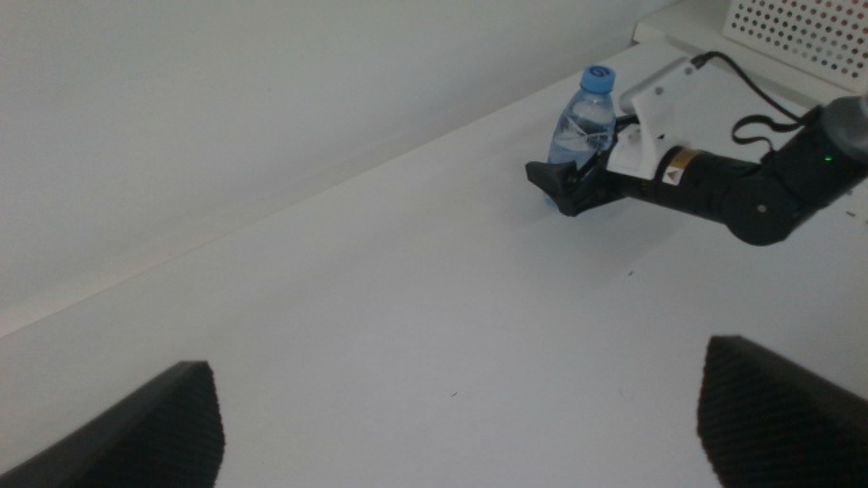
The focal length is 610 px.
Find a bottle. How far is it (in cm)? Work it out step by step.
Pixel: (583, 137)
Endpoints: (576, 163), (600, 67)
Size in pixels = sqrt((600 - 576)^2 + (163 - 67)^2) = 99 px
Real size: about 9.9 cm
Depth = focal length * real size / size in pixels = 610 * 9.9 / 99 = 61.0 cm
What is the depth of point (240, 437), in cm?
49.9
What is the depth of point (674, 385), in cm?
52.9
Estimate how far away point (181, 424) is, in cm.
10.3
